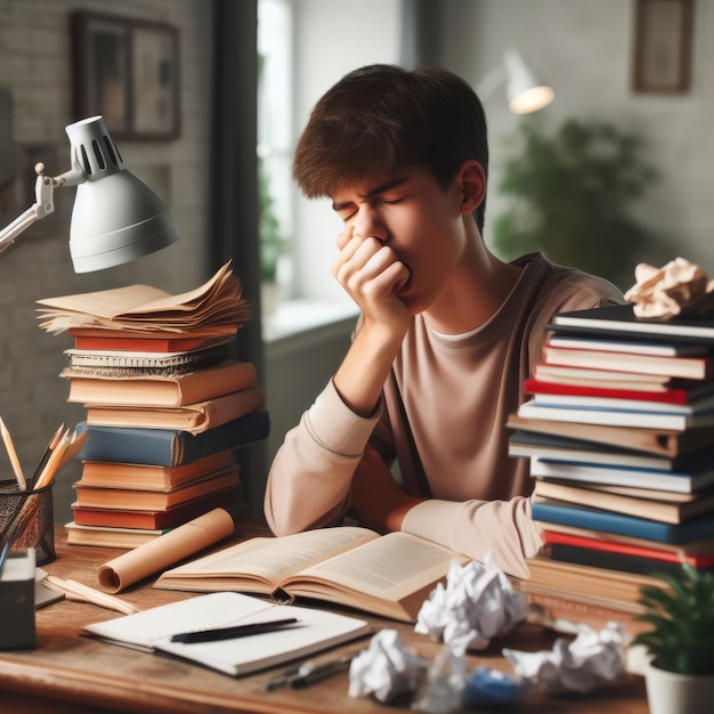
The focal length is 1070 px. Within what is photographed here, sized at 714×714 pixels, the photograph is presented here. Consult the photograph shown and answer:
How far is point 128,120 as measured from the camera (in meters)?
3.32

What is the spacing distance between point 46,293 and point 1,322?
197 millimetres

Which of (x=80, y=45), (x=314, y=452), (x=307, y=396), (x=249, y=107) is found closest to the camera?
(x=314, y=452)

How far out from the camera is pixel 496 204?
4.73 m

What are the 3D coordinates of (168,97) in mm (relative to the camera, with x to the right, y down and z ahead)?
(-621, -854, 3531)

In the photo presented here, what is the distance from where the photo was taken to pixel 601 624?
1.09 metres

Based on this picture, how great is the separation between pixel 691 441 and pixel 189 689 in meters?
0.54

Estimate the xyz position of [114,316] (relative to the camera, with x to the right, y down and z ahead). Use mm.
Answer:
(-350, -58, 1549)

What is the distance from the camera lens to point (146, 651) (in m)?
1.10

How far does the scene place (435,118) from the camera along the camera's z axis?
1611 mm

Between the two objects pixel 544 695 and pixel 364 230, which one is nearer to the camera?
pixel 544 695

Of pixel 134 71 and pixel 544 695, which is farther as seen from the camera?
pixel 134 71

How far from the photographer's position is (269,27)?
14.4 ft

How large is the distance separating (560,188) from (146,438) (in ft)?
11.0

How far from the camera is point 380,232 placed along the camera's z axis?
1550 mm

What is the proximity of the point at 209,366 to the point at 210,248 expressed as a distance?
2.24 meters

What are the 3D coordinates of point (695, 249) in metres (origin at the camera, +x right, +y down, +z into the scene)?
(1.43, -0.46, 4.54)

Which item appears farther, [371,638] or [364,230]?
[364,230]

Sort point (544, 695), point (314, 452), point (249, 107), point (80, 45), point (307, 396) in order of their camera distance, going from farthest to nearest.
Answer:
point (307, 396)
point (249, 107)
point (80, 45)
point (314, 452)
point (544, 695)

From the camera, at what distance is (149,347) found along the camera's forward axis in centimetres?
155

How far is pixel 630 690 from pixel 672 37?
3984mm

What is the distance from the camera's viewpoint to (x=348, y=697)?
0.99 meters

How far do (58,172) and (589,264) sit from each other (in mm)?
2421
